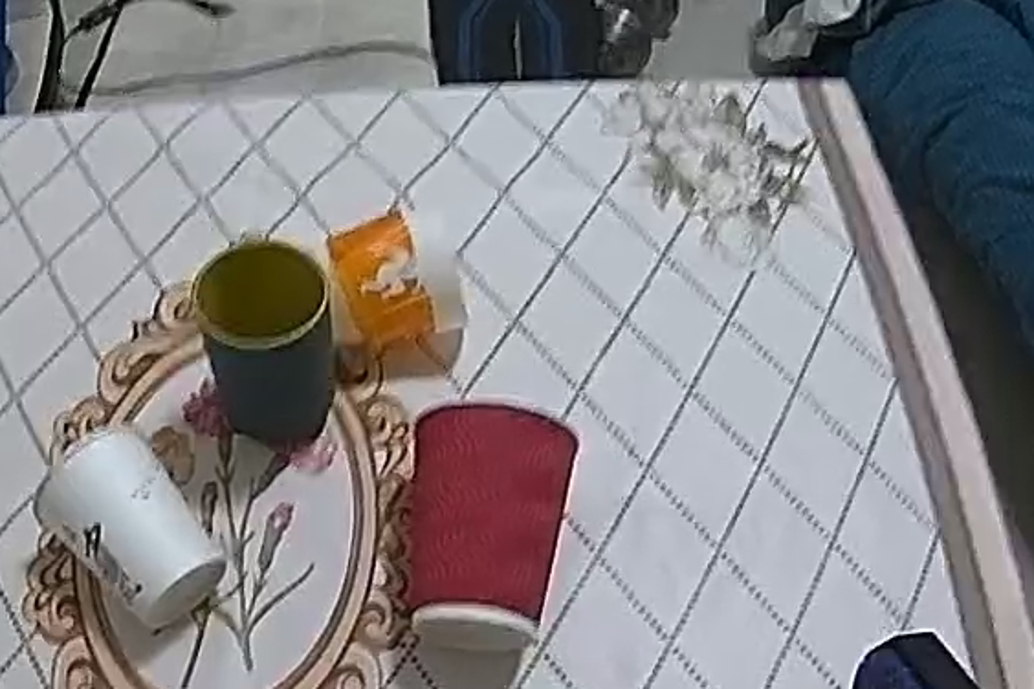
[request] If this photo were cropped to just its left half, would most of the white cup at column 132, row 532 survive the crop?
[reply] yes
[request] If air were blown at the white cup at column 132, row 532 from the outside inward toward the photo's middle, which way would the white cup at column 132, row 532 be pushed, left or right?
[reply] right
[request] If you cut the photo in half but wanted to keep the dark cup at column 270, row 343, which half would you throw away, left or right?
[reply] right
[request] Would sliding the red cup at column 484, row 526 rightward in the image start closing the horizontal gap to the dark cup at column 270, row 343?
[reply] no
